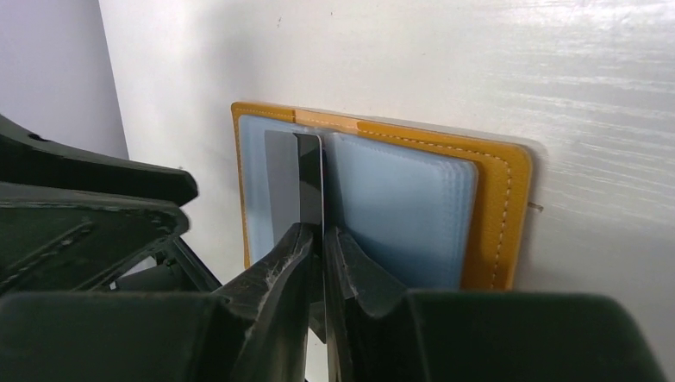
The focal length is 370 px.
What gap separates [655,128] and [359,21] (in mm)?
86

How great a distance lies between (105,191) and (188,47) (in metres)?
0.121

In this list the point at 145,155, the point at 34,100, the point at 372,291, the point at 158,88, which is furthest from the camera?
the point at 34,100

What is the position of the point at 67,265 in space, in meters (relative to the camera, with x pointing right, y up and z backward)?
(-0.111, -0.031, -0.148)

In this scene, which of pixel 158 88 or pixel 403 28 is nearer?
pixel 403 28

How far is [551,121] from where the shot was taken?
3.31 inches

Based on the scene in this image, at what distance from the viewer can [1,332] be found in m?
0.030

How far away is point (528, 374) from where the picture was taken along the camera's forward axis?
0.030m

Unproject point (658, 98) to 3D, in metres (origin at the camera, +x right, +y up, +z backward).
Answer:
(0.059, 0.017, -0.069)

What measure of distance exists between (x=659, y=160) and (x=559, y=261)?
0.030 m

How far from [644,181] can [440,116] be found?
49 millimetres

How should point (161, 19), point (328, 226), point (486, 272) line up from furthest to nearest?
point (161, 19) > point (328, 226) > point (486, 272)

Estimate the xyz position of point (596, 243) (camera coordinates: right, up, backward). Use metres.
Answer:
(0.057, -0.011, -0.082)

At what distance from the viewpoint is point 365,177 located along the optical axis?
0.406 feet

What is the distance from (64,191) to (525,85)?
164 mm

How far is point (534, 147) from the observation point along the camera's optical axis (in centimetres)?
8.8

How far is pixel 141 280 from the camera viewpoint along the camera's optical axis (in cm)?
35.0

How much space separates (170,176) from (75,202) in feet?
0.167

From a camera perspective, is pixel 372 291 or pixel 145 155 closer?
pixel 372 291

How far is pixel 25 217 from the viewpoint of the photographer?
0.136 metres

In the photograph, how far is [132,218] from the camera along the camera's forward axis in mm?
151

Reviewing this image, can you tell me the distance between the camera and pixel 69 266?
14.8cm

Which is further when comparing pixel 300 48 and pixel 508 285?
pixel 300 48
